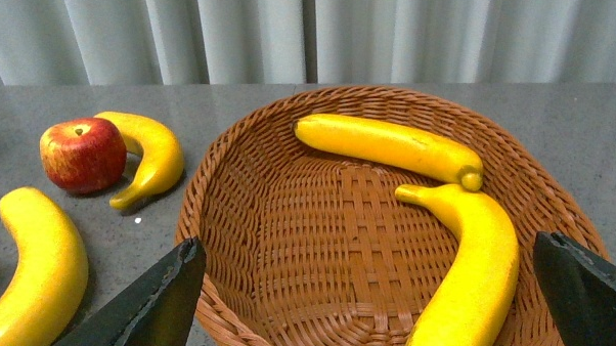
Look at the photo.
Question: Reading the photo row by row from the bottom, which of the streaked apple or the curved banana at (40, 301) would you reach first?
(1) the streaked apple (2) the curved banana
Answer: 2

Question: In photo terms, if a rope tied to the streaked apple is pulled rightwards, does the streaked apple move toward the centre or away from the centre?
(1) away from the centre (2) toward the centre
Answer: 2

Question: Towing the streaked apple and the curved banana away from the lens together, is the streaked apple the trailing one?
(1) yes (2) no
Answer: 2

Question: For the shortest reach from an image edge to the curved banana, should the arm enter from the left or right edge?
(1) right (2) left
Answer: 2

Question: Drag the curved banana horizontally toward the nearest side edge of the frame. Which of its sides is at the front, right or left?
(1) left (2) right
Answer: 1

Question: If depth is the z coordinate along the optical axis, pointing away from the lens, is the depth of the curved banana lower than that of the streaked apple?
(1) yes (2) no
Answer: 1

